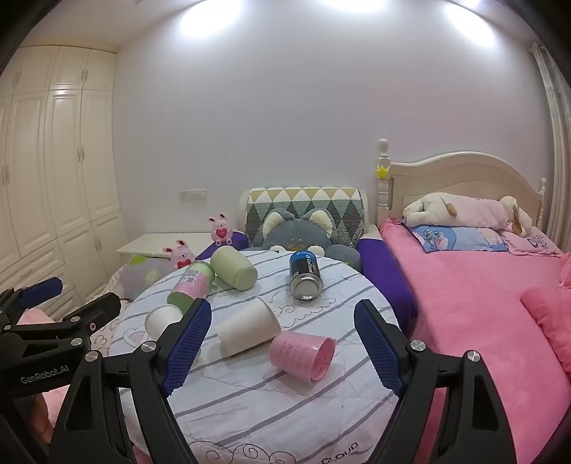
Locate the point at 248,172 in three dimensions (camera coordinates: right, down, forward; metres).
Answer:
(-0.214, -0.461, 1.364)

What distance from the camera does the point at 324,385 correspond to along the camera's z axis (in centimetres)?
24.1

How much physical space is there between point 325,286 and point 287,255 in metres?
0.185

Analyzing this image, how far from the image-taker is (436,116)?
950 millimetres

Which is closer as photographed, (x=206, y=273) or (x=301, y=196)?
(x=206, y=273)

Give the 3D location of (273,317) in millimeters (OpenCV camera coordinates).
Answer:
(-12, 107, 309)

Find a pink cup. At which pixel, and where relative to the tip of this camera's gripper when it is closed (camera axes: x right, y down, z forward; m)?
(303, 355), offset (0.025, 0.098, 0.111)

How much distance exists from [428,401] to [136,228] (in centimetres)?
226.0

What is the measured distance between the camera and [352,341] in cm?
31.1

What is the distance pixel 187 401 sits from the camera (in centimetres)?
21.7

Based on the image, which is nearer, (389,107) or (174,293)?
(174,293)

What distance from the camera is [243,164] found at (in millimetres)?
1349

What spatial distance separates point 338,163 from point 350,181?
0.132 m

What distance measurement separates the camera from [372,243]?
1.014m

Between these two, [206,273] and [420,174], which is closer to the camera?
[206,273]

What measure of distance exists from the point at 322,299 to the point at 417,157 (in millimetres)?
1199

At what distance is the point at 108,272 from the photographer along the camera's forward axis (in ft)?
5.266

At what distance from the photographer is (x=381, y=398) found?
0.676ft
